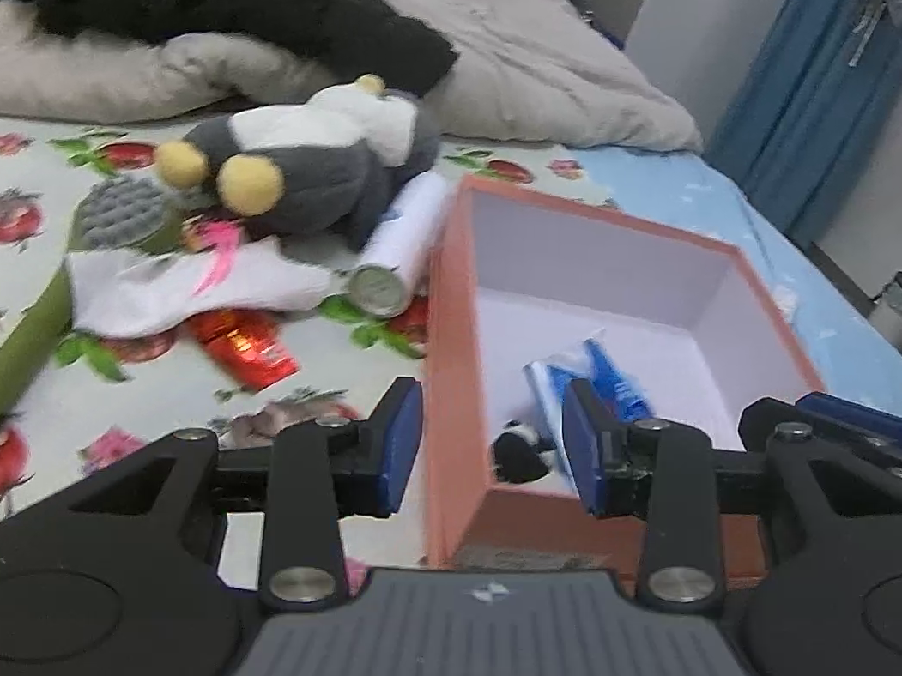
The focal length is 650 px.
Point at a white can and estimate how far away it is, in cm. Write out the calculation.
Position in the image: (383, 284)
Edge pixels: (376, 228), (427, 255)
Span in pixels = sqrt((427 - 376)^2 + (255 - 228)^2) = 58 px
True span ≈ 5.4 cm
Depth = focal length * true span / span in pixels = 650 * 5.4 / 58 = 60.5 cm
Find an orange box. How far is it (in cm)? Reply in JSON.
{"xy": [530, 273], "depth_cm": 65.4}
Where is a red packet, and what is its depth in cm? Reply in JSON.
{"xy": [239, 342], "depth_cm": 48.6}
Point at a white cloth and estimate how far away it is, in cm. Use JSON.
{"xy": [125, 296], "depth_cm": 46.0}
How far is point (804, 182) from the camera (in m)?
2.389
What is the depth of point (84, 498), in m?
0.070
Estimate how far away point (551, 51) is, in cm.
121.5
